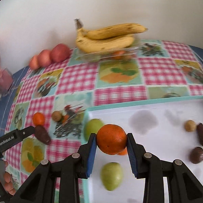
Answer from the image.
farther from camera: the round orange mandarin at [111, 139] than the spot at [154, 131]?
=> nope
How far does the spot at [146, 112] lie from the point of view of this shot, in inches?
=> about 7.9 inches
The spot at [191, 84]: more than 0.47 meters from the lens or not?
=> nope
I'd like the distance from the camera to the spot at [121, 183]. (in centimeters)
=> about 14.6 centimeters
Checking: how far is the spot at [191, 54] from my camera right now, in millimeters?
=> about 259 millimeters
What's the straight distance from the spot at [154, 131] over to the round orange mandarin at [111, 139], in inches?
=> about 4.8 inches
